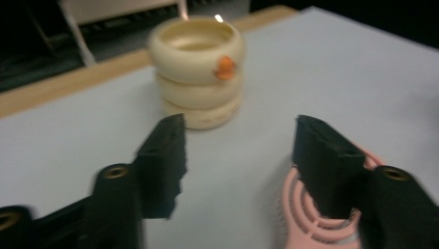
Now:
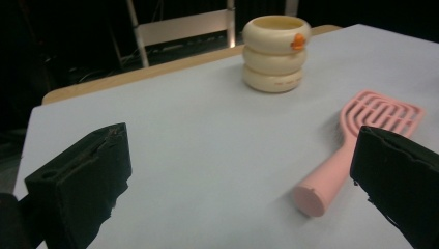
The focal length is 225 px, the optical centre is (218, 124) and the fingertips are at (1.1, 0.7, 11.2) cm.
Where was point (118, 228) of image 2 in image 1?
out of view
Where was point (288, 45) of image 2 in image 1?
[211, 73]
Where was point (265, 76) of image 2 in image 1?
[187, 110]
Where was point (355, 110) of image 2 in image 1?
[301, 186]
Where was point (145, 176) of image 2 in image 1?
out of view
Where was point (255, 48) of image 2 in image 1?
[167, 76]
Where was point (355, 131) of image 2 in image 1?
[303, 221]
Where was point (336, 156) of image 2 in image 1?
out of view
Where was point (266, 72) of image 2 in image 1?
[188, 106]
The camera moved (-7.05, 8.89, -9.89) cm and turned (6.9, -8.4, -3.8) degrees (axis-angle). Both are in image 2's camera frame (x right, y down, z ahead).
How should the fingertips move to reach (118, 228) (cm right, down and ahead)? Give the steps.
Match in image 1: out of view, so can't triangulate
Depth ~ 20.0 cm
Right of the camera ~ -9.0 cm
Down from the camera ~ 9.4 cm
From the fingertips = (right, down, depth) - fingertips = (-9.0, 9.4, 20.0) - (1.1, 0.7, 11.2) = (-10.1, 8.7, 8.8) cm
Between the fingers? no
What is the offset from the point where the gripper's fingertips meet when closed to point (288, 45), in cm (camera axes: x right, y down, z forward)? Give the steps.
Match in image 1: (211, 73)
Lens distortion: small
Without the rotation = (211, 73) rotated by (-6.9, 8.4, 3.8) degrees = (246, 101)
Shift in y = 101 - 45 = 56 px
Pixels from centre = 101 - 124 = -23 px
Depth = (focal length * move down - pixels from centre * move ahead) / shift = (225 * 8.89 - (-23) * (-9.89)) / 56 = (2000.25 - 227.47) / 56 = 1772.78 / 56 = 31.7 cm
Right of the camera = (x - centre x) * depth / focal length = (288 - 218) * 31.7 / 225 = 9.9 cm
Down from the camera = (y - centre y) * depth / focal length = (45 - 124) * 31.7 / 225 = -11.1 cm
From the fingertips = (right, down, depth) - fingertips = (9.9, -11.1, 31.7) - (1.1, 0.7, 11.2) = (8.8, -11.8, 20.5) cm
Between the fingers? no
